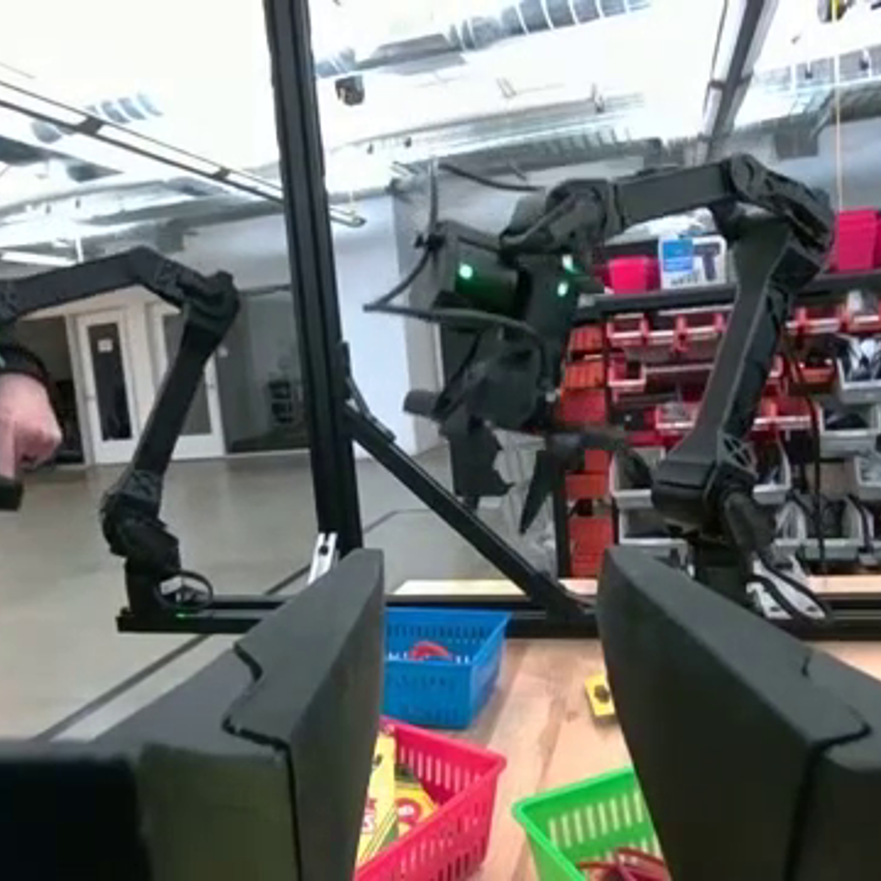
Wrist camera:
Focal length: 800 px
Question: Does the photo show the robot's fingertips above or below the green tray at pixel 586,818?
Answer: The robot's fingertips appear above the green tray at pixel 586,818 in the photo.

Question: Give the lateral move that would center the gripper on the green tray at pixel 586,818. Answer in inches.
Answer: I'd say 2.9 inches to the right.

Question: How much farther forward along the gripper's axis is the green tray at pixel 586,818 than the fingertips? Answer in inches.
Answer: 8.1 inches more.

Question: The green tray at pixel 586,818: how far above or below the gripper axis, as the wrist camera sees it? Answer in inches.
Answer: It's 10.0 inches down.

